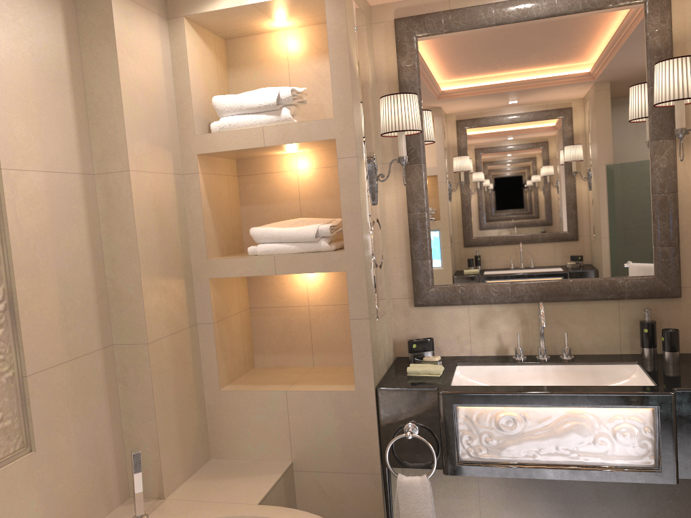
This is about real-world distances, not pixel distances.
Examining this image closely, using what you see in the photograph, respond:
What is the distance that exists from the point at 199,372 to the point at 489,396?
3.98 feet

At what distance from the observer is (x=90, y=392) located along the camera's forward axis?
6.97 ft

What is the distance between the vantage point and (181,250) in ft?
8.16

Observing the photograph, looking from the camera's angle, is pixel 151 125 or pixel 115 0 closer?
pixel 115 0

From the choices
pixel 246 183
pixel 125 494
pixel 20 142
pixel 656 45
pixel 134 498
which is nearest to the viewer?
pixel 20 142

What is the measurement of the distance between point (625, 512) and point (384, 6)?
2484 mm

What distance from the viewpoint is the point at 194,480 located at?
2413 millimetres

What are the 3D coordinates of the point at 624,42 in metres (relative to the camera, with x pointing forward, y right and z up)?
(2.48, 1.15, 0.89)

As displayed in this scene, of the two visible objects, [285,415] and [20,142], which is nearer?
[20,142]

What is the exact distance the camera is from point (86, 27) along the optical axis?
2.16 meters

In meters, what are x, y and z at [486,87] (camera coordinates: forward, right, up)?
(2.63, 0.62, 0.76)

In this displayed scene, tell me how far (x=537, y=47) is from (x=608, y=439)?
5.30 ft

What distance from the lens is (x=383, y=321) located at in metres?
2.64

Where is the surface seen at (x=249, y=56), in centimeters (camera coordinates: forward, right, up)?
(279, -45, 94)

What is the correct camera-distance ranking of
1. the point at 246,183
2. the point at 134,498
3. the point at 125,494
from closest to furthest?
the point at 134,498, the point at 125,494, the point at 246,183

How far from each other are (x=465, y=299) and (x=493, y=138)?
0.73 metres

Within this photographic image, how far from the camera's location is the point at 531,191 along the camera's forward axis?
2.63m

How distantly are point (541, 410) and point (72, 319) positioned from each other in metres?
1.71

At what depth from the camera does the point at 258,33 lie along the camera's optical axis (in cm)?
276

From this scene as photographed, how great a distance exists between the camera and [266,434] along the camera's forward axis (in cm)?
254

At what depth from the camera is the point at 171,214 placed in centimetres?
242

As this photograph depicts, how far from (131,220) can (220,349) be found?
72 cm

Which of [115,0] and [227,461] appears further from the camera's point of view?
[227,461]
